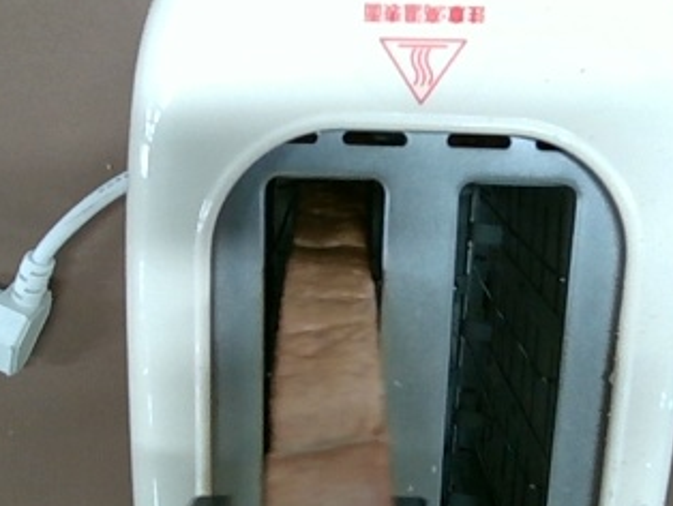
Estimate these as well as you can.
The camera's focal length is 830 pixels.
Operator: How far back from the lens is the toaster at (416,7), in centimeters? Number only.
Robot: 16.2
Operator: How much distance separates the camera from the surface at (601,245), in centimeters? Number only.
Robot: 17.9
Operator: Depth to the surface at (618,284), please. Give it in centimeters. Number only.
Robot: 18.0
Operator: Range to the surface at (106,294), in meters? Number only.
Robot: 0.348
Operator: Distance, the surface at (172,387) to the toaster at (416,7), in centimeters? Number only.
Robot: 9.6
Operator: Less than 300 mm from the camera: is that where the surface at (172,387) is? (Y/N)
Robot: Y
